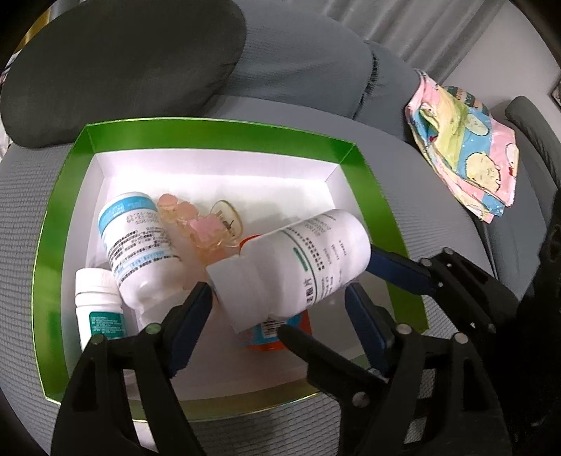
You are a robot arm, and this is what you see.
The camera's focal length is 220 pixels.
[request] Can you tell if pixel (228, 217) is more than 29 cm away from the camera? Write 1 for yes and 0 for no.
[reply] 0
